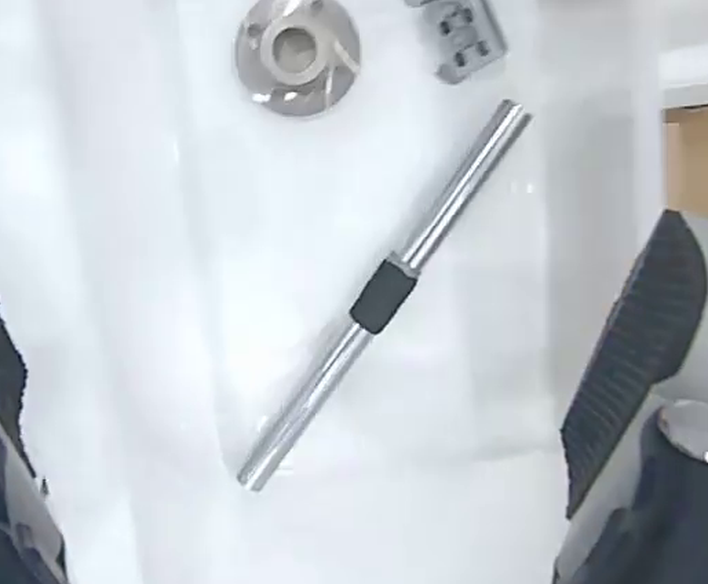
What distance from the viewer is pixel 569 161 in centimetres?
30.6

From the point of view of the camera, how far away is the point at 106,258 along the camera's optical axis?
0.32 meters

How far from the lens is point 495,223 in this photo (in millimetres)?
318

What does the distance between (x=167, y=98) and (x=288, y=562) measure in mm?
246

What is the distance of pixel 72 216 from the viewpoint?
0.32m

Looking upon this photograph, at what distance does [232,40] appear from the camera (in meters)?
0.29

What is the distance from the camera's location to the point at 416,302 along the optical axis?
0.33 metres

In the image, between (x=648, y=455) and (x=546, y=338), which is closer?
(x=648, y=455)

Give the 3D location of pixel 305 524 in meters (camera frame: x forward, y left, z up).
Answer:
(0.364, 0.026, -0.120)

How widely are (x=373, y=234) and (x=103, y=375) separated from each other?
15.3 cm

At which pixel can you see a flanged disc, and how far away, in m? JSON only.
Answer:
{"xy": [298, 51], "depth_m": 0.291}

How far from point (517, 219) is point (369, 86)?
0.10 metres

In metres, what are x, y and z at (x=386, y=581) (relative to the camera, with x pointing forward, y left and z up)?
(0.373, -0.016, -0.152)

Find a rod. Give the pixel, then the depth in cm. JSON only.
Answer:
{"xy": [442, 218], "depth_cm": 31.3}

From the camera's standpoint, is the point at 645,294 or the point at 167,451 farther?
the point at 167,451

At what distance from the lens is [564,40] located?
0.28 m

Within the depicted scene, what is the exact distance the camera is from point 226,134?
305mm

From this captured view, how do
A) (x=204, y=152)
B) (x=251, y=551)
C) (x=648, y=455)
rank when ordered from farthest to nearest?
(x=251, y=551), (x=204, y=152), (x=648, y=455)

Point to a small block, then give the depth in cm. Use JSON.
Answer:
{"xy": [457, 29], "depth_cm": 28.5}

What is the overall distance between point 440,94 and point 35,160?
19.5cm
